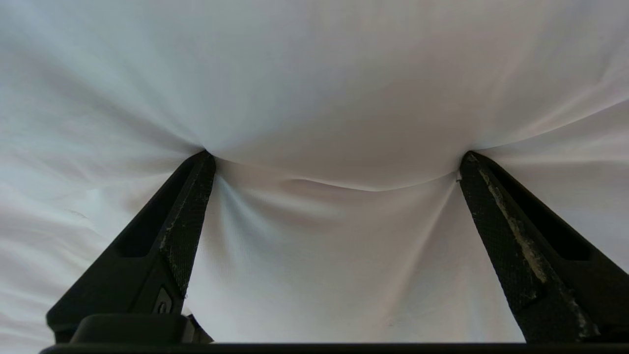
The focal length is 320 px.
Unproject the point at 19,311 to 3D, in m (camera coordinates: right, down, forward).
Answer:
(-0.230, 0.104, 0.245)

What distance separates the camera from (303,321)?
0.223 metres

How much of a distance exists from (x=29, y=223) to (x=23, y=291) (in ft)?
0.214

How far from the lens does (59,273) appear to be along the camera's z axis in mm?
236

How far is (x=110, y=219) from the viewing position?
0.718 ft

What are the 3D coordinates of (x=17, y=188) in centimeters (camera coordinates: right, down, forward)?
(-18.9, 0.6, 19.9)

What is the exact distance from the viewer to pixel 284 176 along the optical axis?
175mm

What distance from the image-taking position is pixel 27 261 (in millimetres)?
226

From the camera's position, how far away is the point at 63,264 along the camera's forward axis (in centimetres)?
23.3

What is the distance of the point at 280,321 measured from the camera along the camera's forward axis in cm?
22.5

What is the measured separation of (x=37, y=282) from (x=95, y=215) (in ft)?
0.260

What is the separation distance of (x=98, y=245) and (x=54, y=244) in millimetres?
28

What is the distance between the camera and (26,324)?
9.95 inches

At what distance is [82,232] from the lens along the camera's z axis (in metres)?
0.224

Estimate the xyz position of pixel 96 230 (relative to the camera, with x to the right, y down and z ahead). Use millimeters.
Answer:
(-157, 37, 225)

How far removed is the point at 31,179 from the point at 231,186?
134 mm

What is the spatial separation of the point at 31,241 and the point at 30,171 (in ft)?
0.186
